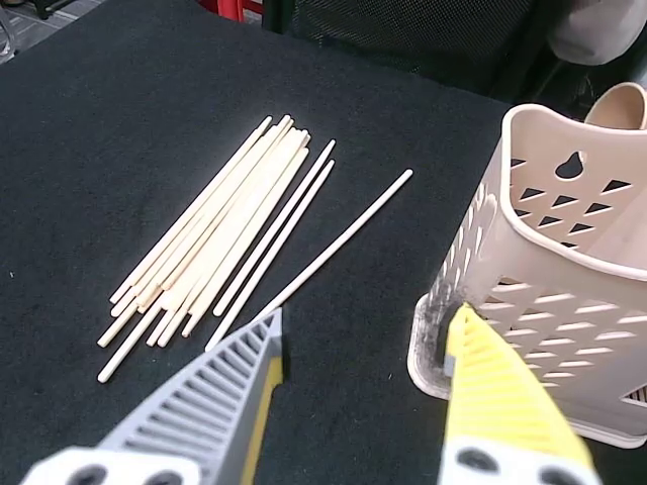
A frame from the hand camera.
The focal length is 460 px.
> i need the depth for the basket at 536,125
(A) 39.3 centimeters
(B) 9.2 centimeters
(C) 81.3 centimeters
(D) 19.0 centimeters
(D)
> How far are the chopsticks at 217,237 and the basket at 536,125 from each other?
(A) 21.9 centimeters
(B) 6.5 centimeters
(C) 40.3 centimeters
(D) 11.9 centimeters
(A)
> distance from camera to the spot at 418,176?
(A) 59.3 centimeters
(B) 38.6 centimeters
(B)
> Find the distance between the chopsticks at 217,237 and the camera.
(A) 141.7 centimeters
(B) 87.3 centimeters
(C) 53.8 centimeters
(D) 33.1 centimeters
(D)
> Does the table at 102,121 appear deeper in the image than the spot at 599,194?
(A) No
(B) Yes
(B)
> Say the depth of the spot at 349,258.
(A) 33.1 centimeters
(B) 115.1 centimeters
(C) 61.7 centimeters
(A)
